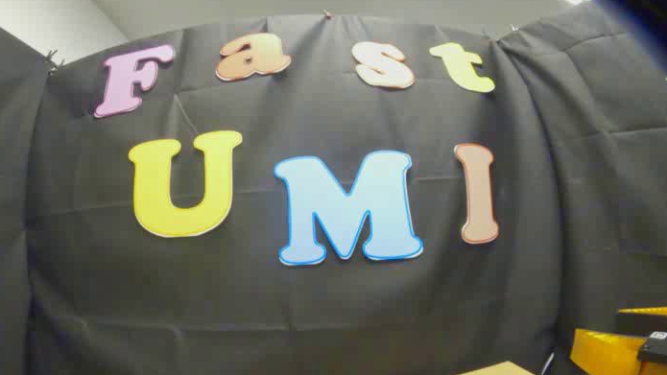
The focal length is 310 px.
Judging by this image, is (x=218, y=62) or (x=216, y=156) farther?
(x=218, y=62)

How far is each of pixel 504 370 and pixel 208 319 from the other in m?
1.01

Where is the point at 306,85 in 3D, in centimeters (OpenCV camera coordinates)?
(-7.8, -42.4, 105.9)

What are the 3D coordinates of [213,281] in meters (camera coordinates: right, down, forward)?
(-0.354, 0.314, 0.813)

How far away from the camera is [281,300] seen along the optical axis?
82.8cm

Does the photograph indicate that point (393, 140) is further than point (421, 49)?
No

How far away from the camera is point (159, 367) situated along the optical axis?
69.4 centimetres

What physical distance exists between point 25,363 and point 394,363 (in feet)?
4.61

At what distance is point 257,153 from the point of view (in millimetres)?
953

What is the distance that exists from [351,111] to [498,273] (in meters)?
0.81

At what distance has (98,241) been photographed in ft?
2.55

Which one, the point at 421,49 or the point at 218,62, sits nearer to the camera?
the point at 218,62

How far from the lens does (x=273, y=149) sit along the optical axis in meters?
0.96

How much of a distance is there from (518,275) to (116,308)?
4.657 ft

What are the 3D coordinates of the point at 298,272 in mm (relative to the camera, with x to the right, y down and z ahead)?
(-98, 285, 860)

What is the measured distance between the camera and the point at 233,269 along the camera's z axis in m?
0.83

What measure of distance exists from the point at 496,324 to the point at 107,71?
1.93m

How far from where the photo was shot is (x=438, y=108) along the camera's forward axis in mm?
1103

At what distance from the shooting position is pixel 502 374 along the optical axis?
711 mm

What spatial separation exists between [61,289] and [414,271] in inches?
48.08

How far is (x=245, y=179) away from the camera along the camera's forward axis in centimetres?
92.0
